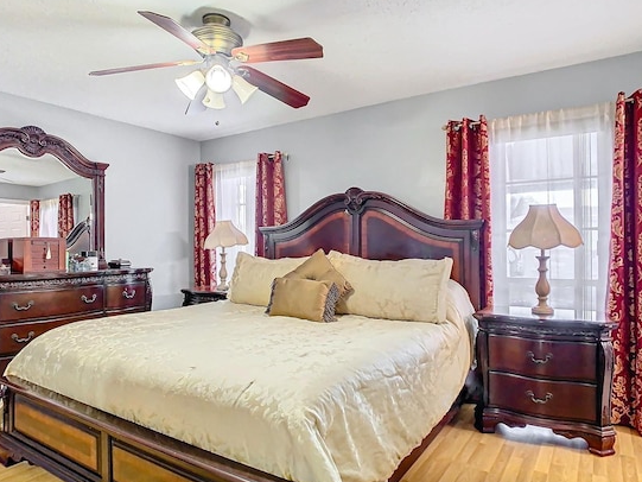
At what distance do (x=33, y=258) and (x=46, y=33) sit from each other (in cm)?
195

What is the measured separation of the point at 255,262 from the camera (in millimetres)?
3731

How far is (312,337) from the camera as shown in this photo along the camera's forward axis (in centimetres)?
232

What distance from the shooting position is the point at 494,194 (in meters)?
3.47

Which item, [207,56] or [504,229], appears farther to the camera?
[504,229]

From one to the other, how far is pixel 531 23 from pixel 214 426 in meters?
2.75

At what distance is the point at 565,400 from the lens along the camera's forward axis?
266 centimetres

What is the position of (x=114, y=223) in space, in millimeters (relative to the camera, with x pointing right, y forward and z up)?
(-2150, 4549, 179)

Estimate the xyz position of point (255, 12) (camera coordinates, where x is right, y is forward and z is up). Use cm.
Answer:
(-36, 242, 127)

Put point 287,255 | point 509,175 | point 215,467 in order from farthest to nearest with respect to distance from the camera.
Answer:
point 287,255 > point 509,175 > point 215,467

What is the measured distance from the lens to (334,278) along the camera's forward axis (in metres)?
3.10

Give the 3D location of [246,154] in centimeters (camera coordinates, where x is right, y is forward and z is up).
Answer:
(-86, 504, 99)

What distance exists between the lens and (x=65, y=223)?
4.18 metres

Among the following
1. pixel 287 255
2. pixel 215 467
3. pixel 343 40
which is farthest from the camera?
pixel 287 255

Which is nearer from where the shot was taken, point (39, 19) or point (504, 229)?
point (39, 19)

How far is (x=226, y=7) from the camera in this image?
2375 millimetres

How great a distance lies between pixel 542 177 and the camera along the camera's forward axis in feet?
10.8

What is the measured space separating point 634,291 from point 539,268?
62 centimetres

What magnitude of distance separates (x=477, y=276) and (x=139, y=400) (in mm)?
2514

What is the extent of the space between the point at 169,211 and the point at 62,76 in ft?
6.51

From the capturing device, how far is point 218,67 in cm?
239

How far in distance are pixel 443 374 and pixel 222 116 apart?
3.30 m
